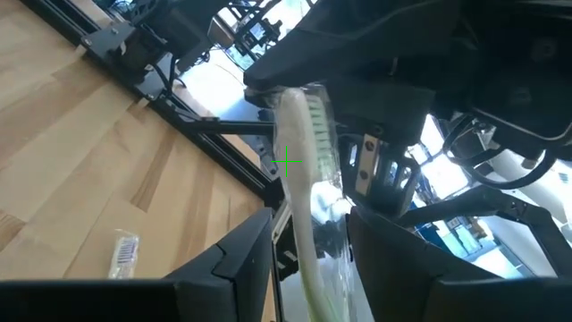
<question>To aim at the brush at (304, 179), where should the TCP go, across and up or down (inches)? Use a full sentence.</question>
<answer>Centering the claw on the brush at (304, 179) means moving it 0.2 in to the left and 0.7 in up.</answer>
